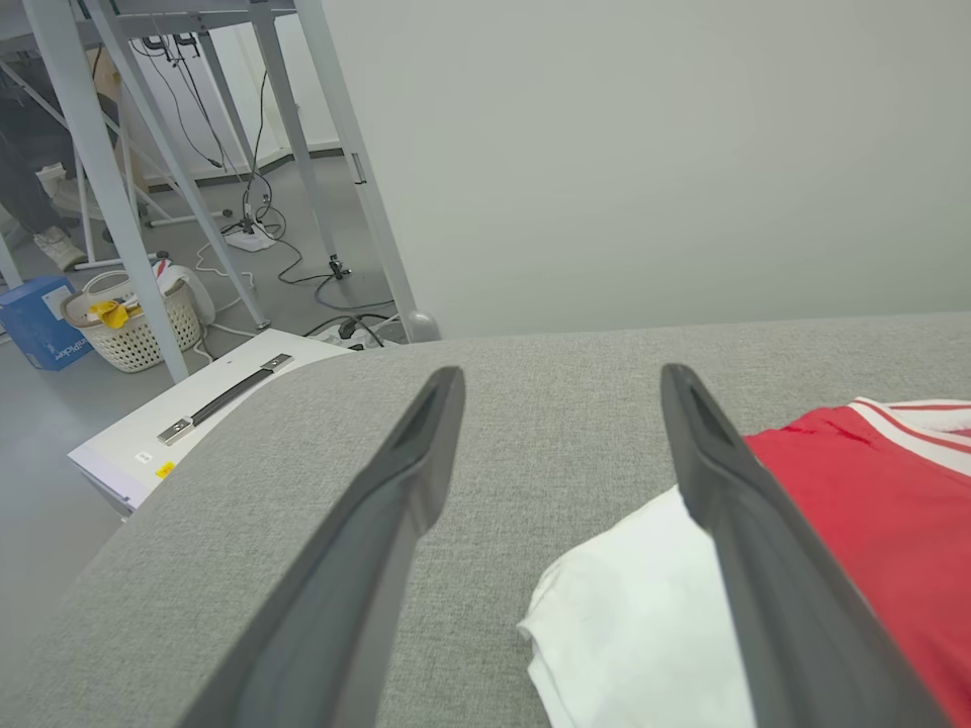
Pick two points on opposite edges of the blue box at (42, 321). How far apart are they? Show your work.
Actual span: about 18.6 cm
Edge pixels: (24, 285), (64, 366)
Span in the image = sqrt((64 - 24)^2 + (366 - 285)^2) = 90 px
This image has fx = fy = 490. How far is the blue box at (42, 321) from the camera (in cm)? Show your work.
Depth = focal length * actual span / span in the image = 490 * 18.6 / 90 = 101.3 cm
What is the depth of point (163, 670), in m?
0.18
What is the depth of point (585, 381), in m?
0.29
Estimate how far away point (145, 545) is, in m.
0.24
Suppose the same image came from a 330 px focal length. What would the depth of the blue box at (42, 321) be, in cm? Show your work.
Depth = focal length * actual span / span in the image = 330 * 18.6 / 90 = 68.2 cm
